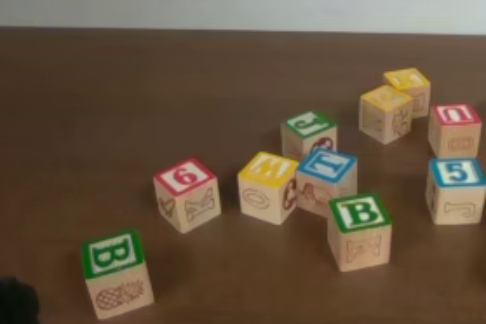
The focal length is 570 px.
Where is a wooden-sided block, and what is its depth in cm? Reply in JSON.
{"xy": [359, 223], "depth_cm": 31.5}
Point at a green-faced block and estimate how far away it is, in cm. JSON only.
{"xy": [112, 253], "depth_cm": 29.9}
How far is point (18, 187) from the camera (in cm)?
39.9
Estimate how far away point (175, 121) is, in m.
0.47
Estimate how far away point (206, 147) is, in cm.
43.8
